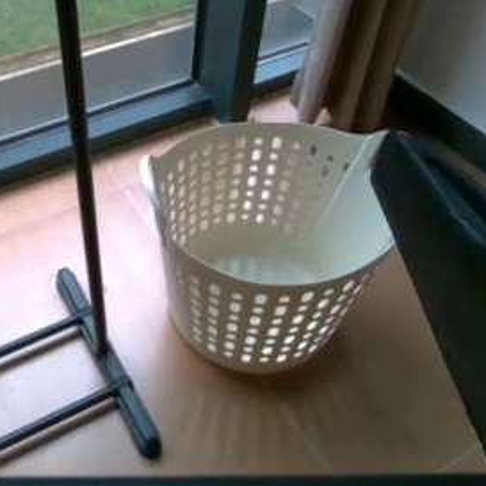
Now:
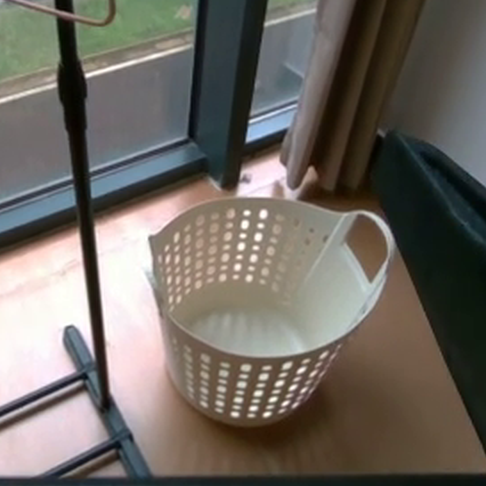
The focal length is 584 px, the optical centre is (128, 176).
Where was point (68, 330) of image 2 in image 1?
[62, 273]
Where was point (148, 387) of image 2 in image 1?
[149, 331]
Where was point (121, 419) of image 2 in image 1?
[120, 365]
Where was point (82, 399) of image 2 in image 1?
[77, 345]
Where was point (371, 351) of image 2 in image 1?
[398, 294]
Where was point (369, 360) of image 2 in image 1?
[396, 303]
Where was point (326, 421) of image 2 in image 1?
[351, 364]
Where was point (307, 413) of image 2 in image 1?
[324, 358]
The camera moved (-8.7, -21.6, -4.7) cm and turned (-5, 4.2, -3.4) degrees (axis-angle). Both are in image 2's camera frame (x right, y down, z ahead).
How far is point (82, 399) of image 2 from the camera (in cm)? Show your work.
Match in image 1: (77, 345)
Lens distortion: small
With the camera's turn undone = (77, 345) rotated by (5, -4.2, 3.4) degrees = (27, 288)
Parallax in y = 288 - 399 = -111 px
Pixels from centre = 288 - 176 = 112 px
Depth = (focal length × move down - pixels from centre × move ahead) / parallax = (584 × (-21.6) - 112 × (-4.7)) / (-111) = (-12614.4 - (-526.4)) / (-111) = -12088 / (-111) = 108.9 cm
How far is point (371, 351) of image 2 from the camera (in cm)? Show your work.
Match in image 1: (398, 294)
Lens distortion: small
With the camera's turn undone = (398, 294) rotated by (5, -4.2, 3.4) degrees = (339, 253)
Parallax in y = 253 - 351 = -98 px
Pixels from centre = 253 - 176 = 77 px
Depth = (focal length × move down - pixels from centre × move ahead) / parallax = (584 × (-21.6) - 77 × (-4.7)) / (-98) = (-12614.4 - (-361.9)) / (-98) = -12252.5 / (-98) = 125.0 cm
